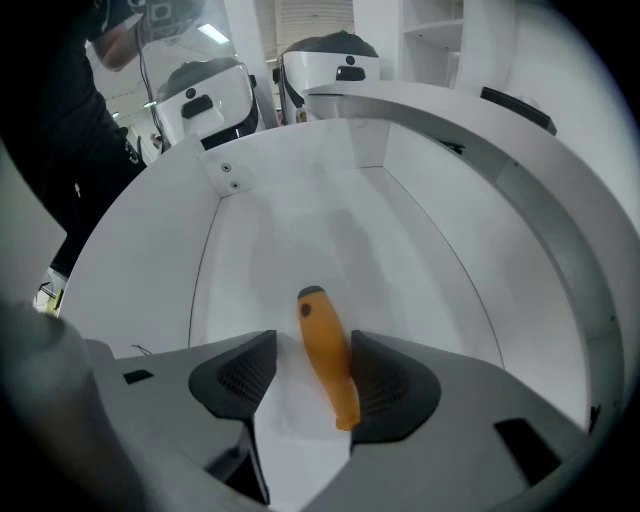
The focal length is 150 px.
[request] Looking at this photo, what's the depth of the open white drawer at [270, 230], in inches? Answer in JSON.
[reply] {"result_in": 6.9}
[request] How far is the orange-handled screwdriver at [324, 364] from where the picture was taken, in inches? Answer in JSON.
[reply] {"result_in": 3.5}
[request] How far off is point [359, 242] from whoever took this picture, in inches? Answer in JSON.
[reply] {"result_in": 6.1}
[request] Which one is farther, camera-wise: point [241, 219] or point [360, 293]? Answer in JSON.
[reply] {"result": "point [241, 219]"}
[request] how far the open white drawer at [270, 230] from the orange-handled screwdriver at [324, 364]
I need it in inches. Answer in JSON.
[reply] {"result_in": 5.9}
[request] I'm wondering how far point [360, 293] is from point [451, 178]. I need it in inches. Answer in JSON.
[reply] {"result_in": 5.9}
